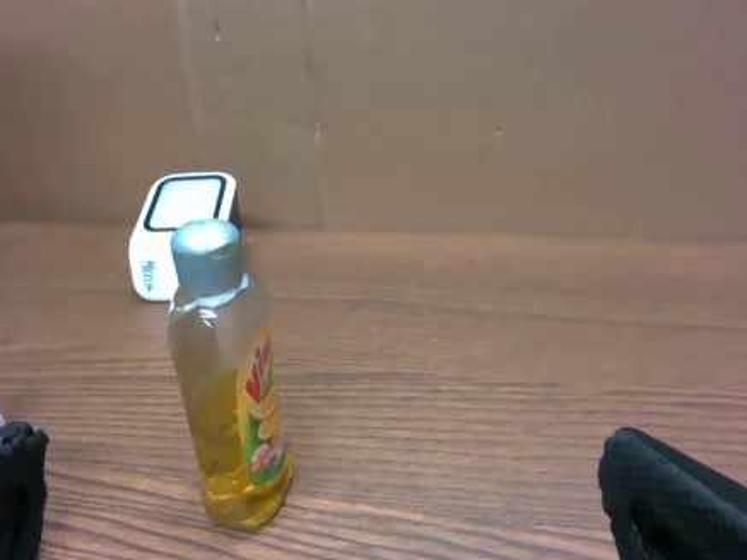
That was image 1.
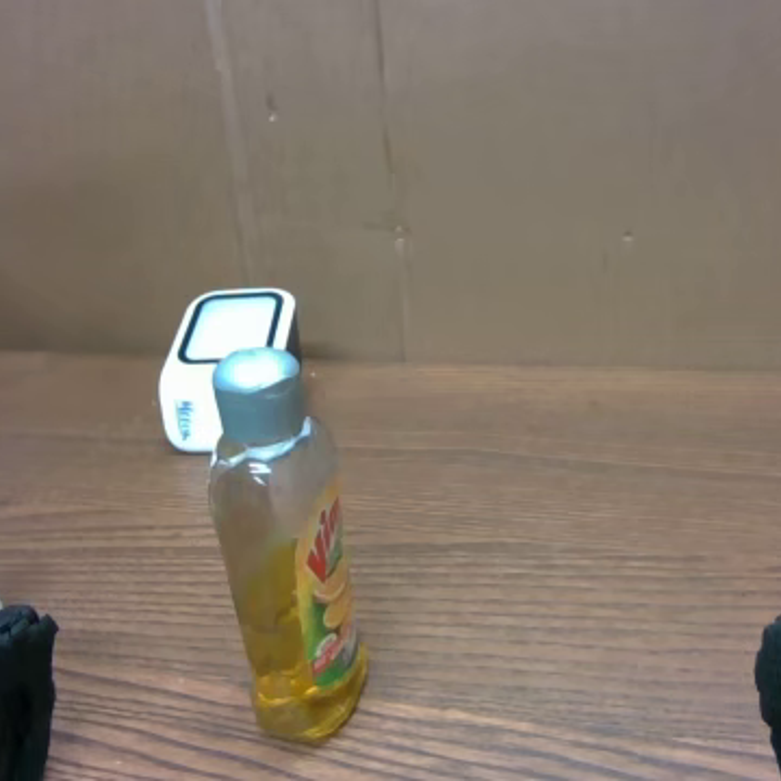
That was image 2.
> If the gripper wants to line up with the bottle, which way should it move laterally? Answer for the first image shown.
left
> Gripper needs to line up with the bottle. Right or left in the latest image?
left
